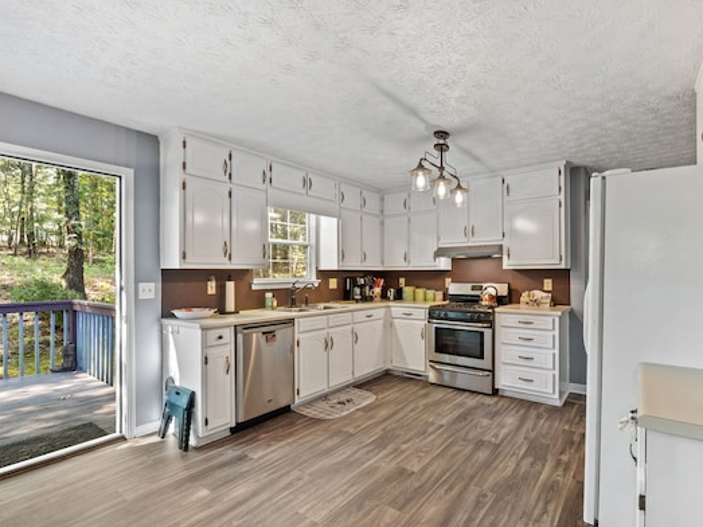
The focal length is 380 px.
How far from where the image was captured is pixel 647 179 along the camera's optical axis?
156 cm

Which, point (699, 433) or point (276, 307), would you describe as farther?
point (276, 307)

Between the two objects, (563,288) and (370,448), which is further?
(563,288)

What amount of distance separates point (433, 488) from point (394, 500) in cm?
27

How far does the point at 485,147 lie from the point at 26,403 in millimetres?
4939

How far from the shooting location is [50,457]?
2712 millimetres

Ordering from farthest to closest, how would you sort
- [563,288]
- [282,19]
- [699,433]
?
1. [563,288]
2. [282,19]
3. [699,433]

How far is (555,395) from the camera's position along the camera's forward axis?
11.4 feet

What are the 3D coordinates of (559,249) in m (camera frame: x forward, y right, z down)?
(3.74, 2.17, -0.14)

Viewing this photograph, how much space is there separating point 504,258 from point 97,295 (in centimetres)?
566

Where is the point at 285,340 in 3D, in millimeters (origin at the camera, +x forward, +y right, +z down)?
(3434, -580, 699)

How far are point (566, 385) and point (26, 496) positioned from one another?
4.38 metres

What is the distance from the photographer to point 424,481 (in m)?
2.27

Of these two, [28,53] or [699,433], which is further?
[28,53]

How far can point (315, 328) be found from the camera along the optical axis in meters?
3.74

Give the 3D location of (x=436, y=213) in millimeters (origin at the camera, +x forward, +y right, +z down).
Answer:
(4692, 1082, -633)

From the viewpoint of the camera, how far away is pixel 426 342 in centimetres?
430

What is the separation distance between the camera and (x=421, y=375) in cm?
444

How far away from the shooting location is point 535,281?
422cm

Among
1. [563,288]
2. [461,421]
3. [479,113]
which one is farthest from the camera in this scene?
[563,288]

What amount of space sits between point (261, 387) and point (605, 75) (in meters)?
3.27

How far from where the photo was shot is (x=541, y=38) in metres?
1.75

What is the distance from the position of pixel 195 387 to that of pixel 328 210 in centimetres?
234
